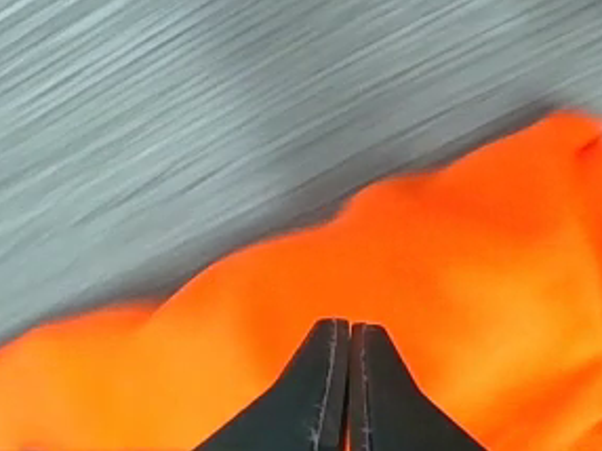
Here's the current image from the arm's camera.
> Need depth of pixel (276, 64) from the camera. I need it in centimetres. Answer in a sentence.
Pixel (276, 64) is at a depth of 18.6 cm.
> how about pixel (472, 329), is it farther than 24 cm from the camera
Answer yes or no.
No.
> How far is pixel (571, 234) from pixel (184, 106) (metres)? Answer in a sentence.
The distance of pixel (571, 234) from pixel (184, 106) is about 0.092 m.
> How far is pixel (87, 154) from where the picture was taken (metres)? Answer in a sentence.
In this image, the depth of pixel (87, 154) is roughly 0.204 m.
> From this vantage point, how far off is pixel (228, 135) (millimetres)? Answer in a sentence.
The distance from the camera to pixel (228, 135) is 193 mm.
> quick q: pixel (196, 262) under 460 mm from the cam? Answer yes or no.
Yes.
